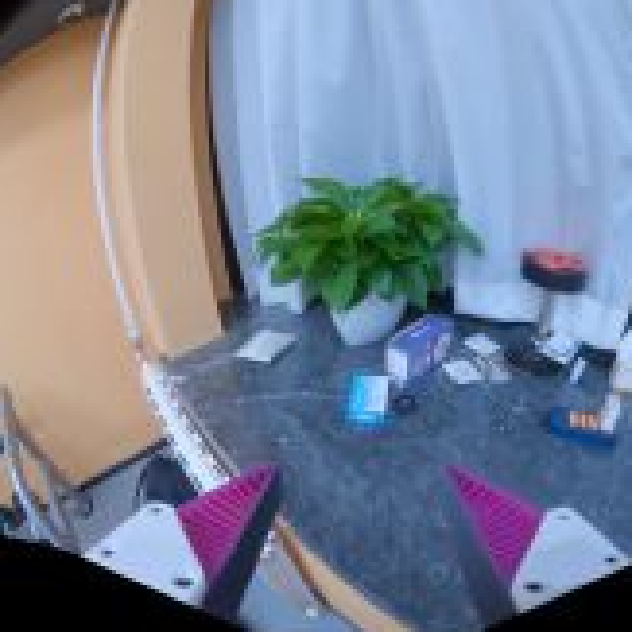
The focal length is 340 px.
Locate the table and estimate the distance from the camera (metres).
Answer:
(358, 451), 0.560 metres

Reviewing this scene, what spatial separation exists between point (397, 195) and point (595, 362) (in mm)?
657

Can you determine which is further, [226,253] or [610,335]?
[226,253]

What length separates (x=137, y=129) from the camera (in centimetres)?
61.6

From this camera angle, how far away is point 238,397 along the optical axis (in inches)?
28.67

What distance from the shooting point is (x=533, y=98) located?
45.6 centimetres

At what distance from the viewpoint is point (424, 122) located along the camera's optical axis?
0.662 meters

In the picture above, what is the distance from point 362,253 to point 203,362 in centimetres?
51.4

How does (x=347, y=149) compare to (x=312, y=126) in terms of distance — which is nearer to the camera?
(x=312, y=126)

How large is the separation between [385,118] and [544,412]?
2.569 feet

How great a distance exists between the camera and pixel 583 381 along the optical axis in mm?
609

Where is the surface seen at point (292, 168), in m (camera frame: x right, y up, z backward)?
(-0.070, 0.383, -0.826)

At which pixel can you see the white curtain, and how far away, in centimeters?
[513,83], 46.7 centimeters

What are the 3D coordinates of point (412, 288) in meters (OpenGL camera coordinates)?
(0.202, 0.059, -0.694)

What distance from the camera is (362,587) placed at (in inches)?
13.54

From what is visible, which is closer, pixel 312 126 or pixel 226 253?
pixel 312 126

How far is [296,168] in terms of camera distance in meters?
0.832

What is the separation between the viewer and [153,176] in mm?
696

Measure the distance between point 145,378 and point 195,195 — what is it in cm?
62.9
